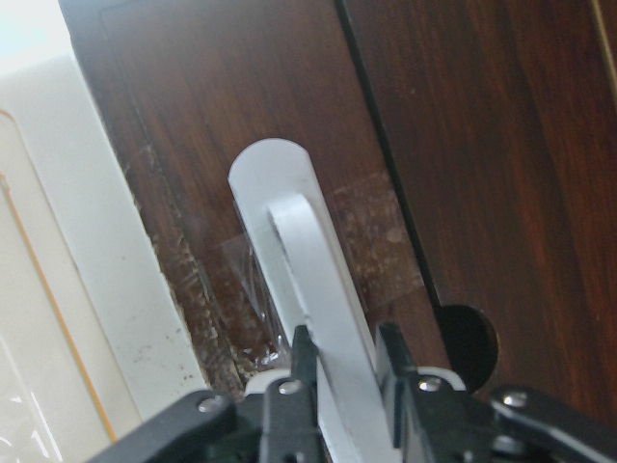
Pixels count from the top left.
How far away from the viewer does the white bar at [308, 279] sit? No need to be exact. Answer 'none' if you can't see it. 143 millimeters
I want to know how far the surface at [101, 436] is from the camera. No need to be exact. 168 millimeters
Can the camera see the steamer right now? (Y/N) N
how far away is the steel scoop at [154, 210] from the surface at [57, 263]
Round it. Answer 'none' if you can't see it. none
